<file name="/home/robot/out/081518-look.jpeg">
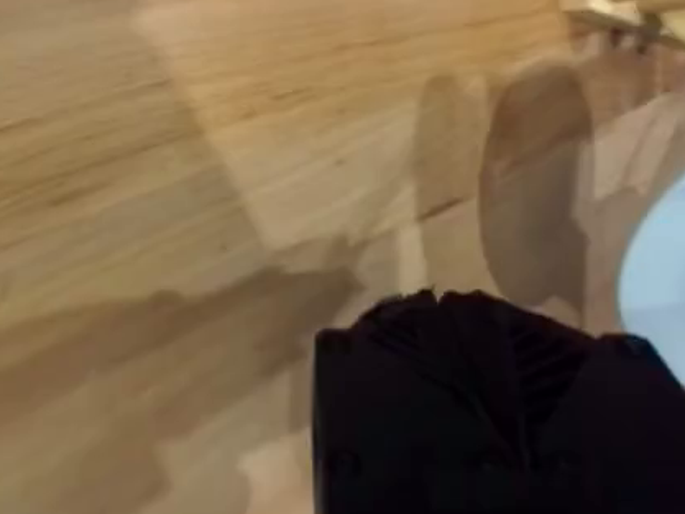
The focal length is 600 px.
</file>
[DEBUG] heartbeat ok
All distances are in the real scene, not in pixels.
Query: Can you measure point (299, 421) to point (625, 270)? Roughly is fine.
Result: approx. 128 mm
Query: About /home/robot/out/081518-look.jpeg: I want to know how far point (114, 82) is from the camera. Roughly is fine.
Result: approx. 149 mm
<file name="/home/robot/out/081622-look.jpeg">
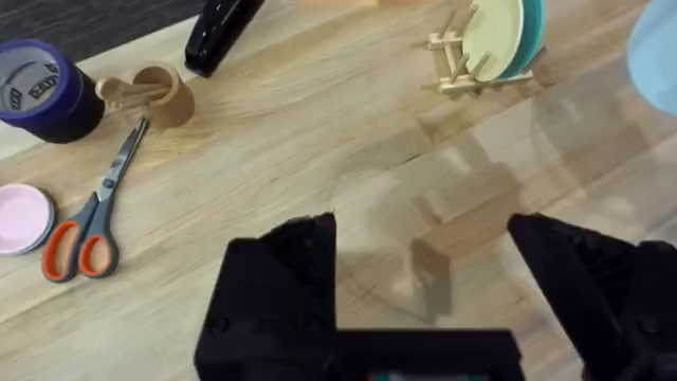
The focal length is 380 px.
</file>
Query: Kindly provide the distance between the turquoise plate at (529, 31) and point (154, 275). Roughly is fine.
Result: approx. 504 mm
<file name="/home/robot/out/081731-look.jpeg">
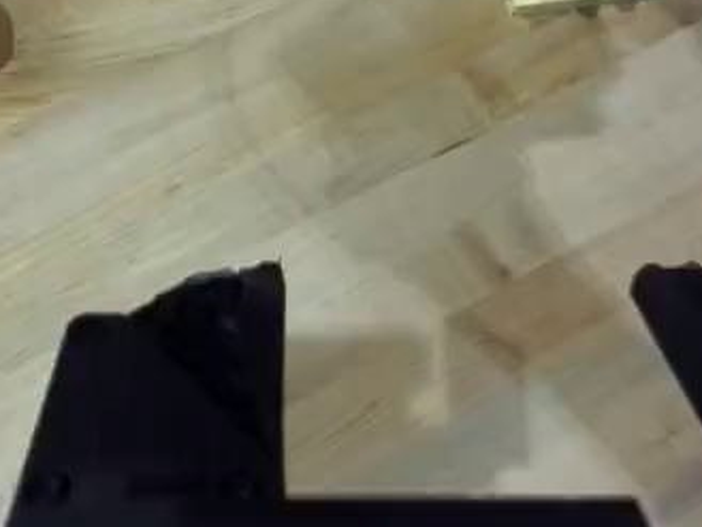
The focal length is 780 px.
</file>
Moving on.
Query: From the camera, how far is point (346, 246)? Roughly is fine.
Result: approx. 472 mm
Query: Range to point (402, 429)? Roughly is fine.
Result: approx. 454 mm
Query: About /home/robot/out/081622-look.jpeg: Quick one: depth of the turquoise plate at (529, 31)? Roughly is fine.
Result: approx. 431 mm
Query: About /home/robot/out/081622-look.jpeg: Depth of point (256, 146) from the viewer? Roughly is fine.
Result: approx. 485 mm
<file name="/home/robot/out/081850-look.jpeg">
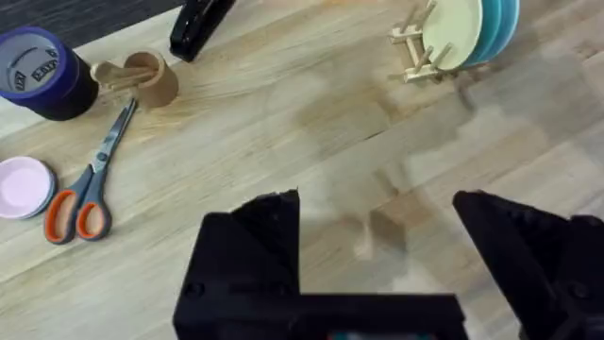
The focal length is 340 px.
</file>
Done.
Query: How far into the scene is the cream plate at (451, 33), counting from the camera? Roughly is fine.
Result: approx. 448 mm
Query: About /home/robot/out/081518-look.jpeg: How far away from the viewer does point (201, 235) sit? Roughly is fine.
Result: approx. 177 mm
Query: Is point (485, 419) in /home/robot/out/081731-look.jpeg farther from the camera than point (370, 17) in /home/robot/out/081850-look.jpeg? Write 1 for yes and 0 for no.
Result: 0
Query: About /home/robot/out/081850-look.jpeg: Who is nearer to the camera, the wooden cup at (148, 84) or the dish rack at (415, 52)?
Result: the wooden cup
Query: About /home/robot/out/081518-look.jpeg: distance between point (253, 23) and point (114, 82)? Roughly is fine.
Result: approx. 45 mm
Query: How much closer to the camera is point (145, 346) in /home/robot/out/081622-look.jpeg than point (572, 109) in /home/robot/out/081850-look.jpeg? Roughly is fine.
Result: 91 mm
